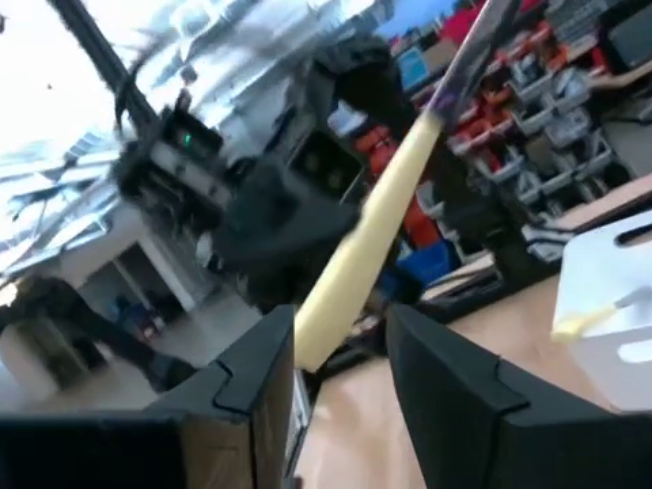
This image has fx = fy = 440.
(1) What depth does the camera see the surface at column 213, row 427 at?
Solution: The camera is separated from the surface at column 213, row 427 by 1.6 inches.
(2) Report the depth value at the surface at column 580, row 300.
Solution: From where the picture was taken, the surface at column 580, row 300 is about 16.4 inches away.
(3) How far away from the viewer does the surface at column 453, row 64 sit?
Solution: The camera depth at the surface at column 453, row 64 is 8.5 inches.
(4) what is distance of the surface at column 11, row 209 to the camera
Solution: The depth of the surface at column 11, row 209 is 178.1 inches.
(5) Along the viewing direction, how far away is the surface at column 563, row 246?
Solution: The surface at column 563, row 246 is at a depth of 24.9 inches.
